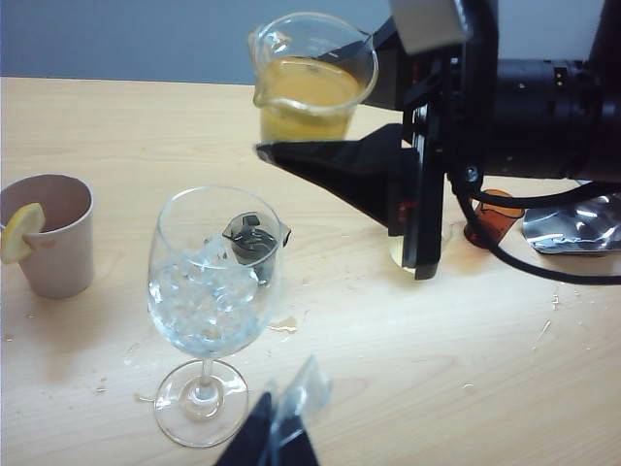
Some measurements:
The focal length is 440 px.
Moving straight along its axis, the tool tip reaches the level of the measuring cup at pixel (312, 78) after 165 mm.
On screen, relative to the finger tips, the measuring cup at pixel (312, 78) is higher.
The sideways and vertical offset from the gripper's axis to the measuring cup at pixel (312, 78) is 5 mm to the right and 41 mm up.
